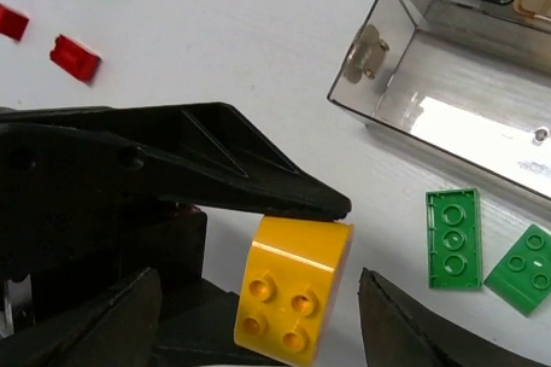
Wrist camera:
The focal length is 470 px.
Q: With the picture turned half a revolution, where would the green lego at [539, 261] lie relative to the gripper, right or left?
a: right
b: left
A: b
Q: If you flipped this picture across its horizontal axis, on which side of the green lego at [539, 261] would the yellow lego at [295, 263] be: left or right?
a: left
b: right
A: a
